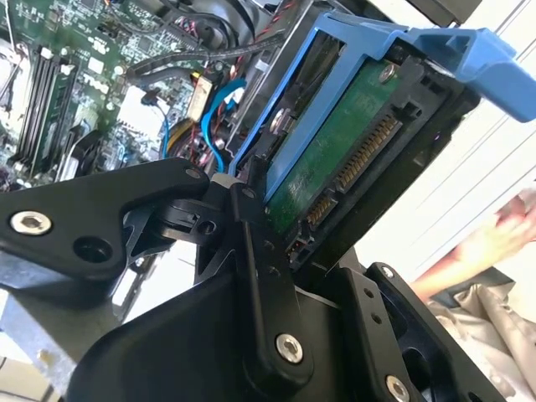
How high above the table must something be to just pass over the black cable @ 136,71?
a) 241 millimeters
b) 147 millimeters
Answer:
b
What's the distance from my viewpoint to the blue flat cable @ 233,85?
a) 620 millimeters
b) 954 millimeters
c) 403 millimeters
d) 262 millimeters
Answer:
d
